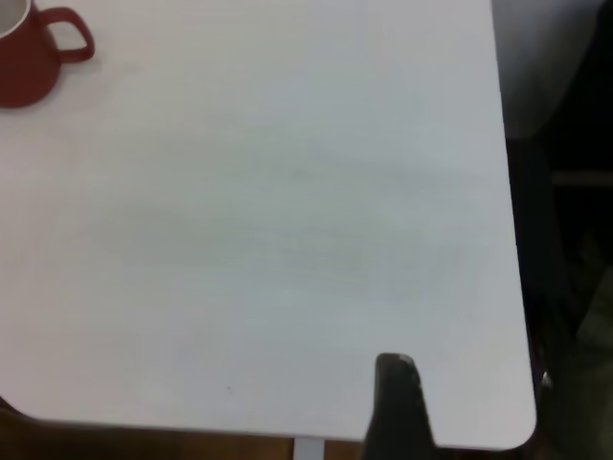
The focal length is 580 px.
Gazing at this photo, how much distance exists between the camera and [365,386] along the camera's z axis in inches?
18.48

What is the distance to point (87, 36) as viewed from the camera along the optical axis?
0.559 m

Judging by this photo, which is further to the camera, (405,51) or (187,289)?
(405,51)

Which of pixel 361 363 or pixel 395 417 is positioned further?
pixel 361 363

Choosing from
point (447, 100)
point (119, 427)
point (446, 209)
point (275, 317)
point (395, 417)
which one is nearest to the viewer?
point (395, 417)

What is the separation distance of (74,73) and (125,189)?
0.468 feet

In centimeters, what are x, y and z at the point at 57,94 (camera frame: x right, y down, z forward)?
(-23.5, -13.6, 56.7)

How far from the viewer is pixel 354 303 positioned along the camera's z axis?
49.8cm

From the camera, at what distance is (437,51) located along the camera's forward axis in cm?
62.0

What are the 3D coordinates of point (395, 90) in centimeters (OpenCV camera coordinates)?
(9.5, -14.7, 59.5)

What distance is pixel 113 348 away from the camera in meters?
0.470

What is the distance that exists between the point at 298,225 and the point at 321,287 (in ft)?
0.205

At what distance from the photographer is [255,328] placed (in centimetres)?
48.4

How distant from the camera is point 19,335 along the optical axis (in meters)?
0.470

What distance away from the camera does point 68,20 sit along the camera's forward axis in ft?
1.766

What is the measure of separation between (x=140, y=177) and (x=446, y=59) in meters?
0.337

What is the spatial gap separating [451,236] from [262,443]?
0.245m

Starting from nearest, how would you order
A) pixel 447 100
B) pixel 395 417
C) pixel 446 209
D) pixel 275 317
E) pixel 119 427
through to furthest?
pixel 395 417
pixel 119 427
pixel 275 317
pixel 446 209
pixel 447 100

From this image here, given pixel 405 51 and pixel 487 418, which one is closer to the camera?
pixel 487 418

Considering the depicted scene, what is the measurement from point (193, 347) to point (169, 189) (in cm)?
14.9

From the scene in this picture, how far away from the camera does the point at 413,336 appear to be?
0.489 meters

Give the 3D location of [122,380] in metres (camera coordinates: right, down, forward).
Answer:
(-0.141, 0.115, 0.460)

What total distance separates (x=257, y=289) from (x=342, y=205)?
0.370 feet
